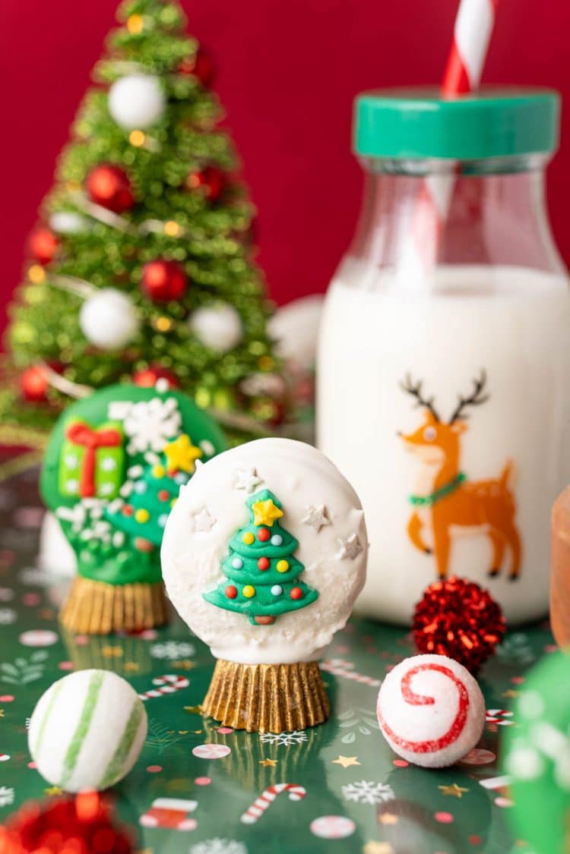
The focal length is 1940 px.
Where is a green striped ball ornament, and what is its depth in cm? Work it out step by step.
Pixel: (87, 731)
Edge pixels: (52, 783), (122, 679)
Size in pixels = sqrt((122 - 52)^2 + (783 - 679)^2) = 125 px
True size: about 2.9 cm
Depth = focal length * true size / size in pixels = 1940 * 2.9 / 125 = 45.0 cm
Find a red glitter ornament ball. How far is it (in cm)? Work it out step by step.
Pixel: (458, 622)
Edge pixels: (418, 602), (498, 643)
Size in pixels = sqrt((498 - 418)^2 + (643 - 602)^2) = 90 px
True size: about 2.3 cm
Depth = focal length * true size / size in pixels = 1940 * 2.3 / 90 = 49.6 cm
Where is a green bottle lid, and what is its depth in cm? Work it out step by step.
Pixel: (455, 123)
Edge pixels: (355, 124), (558, 121)
Size in pixels = sqrt((558 - 355)^2 + (124 - 121)^2) = 203 px
True size: about 5.4 cm
Depth = focal length * true size / size in pixels = 1940 * 5.4 / 203 = 51.6 cm
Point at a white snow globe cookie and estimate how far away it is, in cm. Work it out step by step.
Pixel: (266, 578)
Edge pixels: (263, 729), (268, 439)
Size in pixels = sqrt((268 - 263)^2 + (729 - 439)^2) = 290 px
True size: about 7.1 cm
Depth = focal length * true size / size in pixels = 1940 * 7.1 / 290 = 47.5 cm
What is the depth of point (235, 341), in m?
0.59
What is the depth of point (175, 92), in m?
0.58
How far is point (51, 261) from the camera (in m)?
0.59
